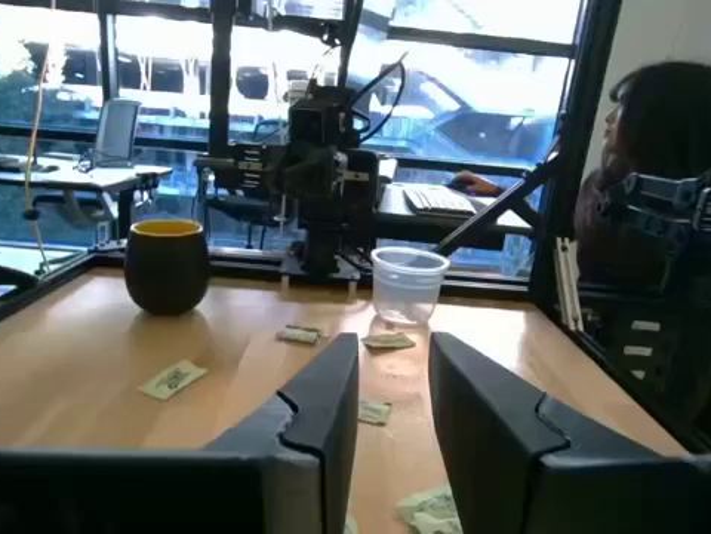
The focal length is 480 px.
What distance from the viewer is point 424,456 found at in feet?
1.281

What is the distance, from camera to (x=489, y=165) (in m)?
3.421

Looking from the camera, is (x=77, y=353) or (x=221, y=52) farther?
(x=221, y=52)

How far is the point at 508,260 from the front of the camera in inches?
42.98

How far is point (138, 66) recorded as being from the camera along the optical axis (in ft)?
10.284

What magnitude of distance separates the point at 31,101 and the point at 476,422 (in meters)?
3.829

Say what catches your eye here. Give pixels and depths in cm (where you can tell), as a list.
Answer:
- yellow-orange mug (168, 264): 56.5 cm
- person (645, 165)

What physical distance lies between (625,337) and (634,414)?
0.352m

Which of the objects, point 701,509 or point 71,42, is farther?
point 71,42

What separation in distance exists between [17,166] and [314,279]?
1864 millimetres

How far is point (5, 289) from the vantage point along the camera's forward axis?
598 millimetres

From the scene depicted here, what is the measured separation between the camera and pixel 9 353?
1.542 ft

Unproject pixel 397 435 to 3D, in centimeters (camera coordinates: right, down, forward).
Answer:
(3.6, 14.5, 41.3)

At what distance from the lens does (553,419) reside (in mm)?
67

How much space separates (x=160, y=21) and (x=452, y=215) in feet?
9.562

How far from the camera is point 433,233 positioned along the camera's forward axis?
106.0cm

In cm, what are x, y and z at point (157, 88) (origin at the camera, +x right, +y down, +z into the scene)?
(-133.6, -120.3, 318.3)

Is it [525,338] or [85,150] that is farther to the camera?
[85,150]
